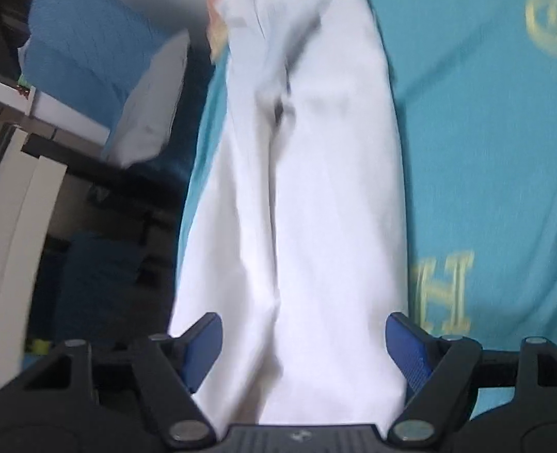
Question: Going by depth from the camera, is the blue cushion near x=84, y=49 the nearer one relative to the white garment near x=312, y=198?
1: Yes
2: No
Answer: 2

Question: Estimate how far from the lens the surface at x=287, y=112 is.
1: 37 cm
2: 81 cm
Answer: 1

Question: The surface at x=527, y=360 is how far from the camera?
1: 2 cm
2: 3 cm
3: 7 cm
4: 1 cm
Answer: 3

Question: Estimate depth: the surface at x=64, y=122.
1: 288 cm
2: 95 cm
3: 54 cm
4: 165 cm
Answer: 4

